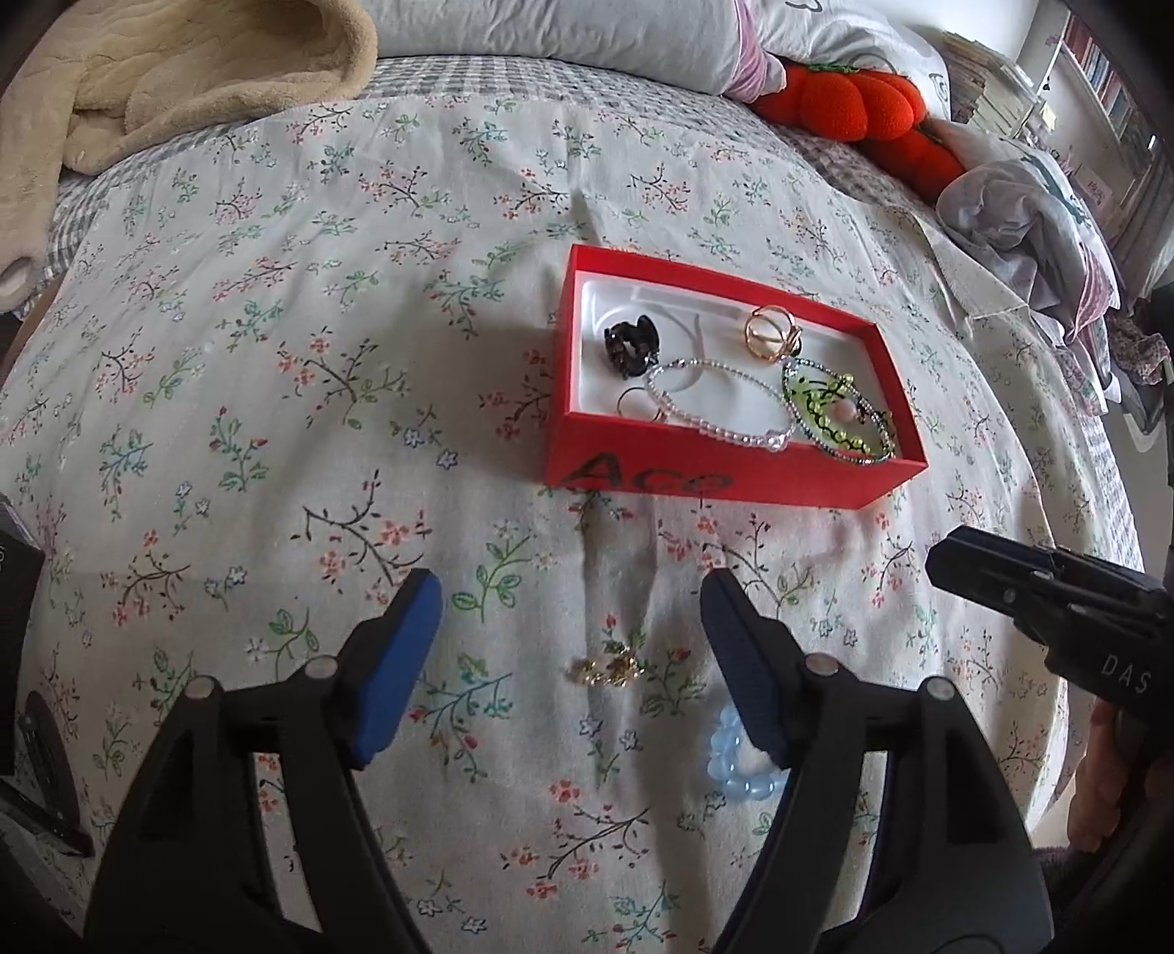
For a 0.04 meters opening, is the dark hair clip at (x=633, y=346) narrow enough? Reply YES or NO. YES
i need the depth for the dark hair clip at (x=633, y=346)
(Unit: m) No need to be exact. 0.18 meters
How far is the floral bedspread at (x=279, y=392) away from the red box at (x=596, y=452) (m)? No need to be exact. 0.16 meters
